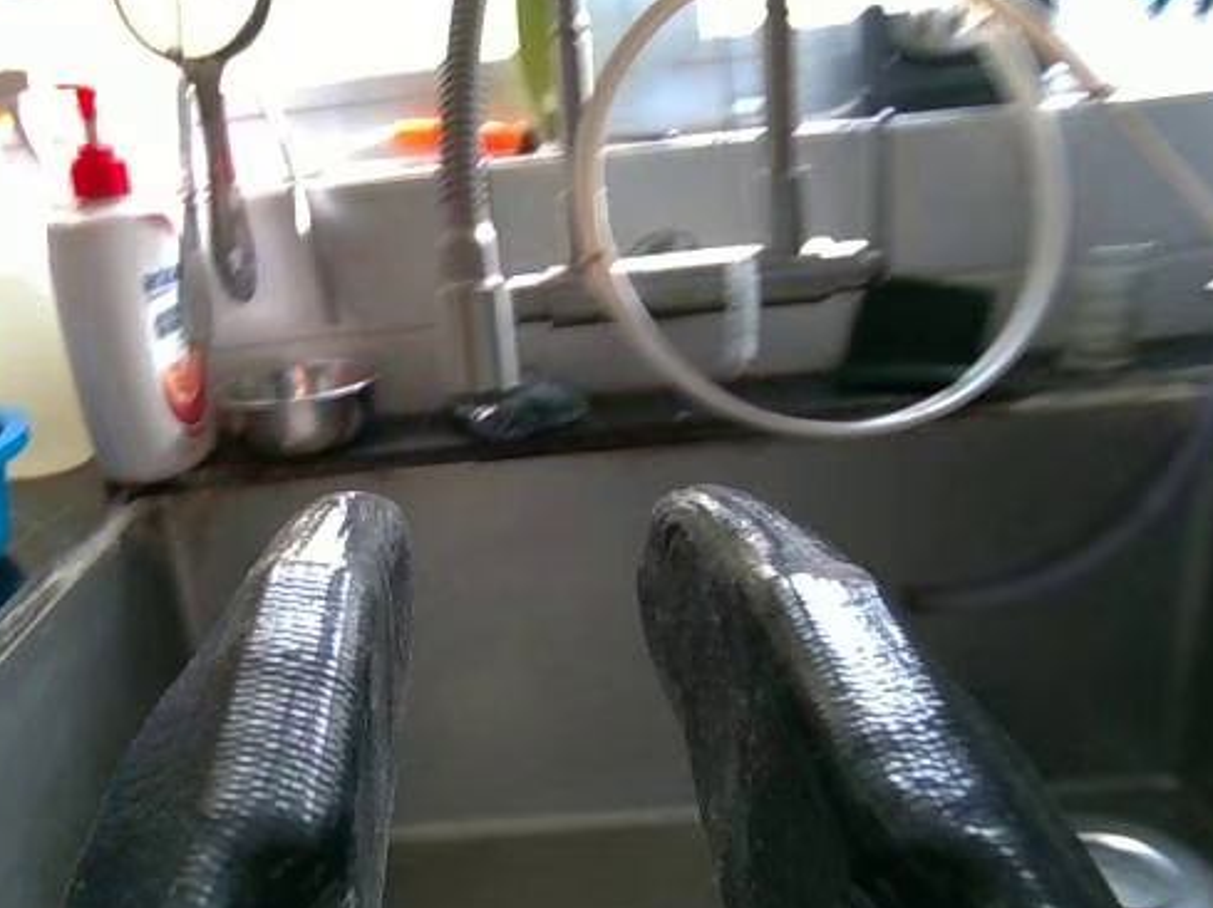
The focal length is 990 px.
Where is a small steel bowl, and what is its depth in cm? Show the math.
Position in the image: (301, 410)
Endpoints: (223, 419), (371, 401)
Span in the image = √((371 − 223)² + (419 − 401)²) = 149 px
True span ≈ 8.0 cm
Depth = focal length × true span / span in the image = 990 × 8.0 / 149 = 53.2 cm
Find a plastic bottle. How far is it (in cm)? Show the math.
Position in the image: (137, 351)
Endpoints: (85, 141), (169, 476)
Span in the image = √((169 − 85)² + (476 − 141)²) = 345 px
True span ≈ 16.8 cm
Depth = focal length × true span / span in the image = 990 × 16.8 / 345 = 48.2 cm
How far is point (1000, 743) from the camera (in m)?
0.061
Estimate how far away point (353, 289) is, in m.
0.527
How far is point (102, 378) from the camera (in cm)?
47.3
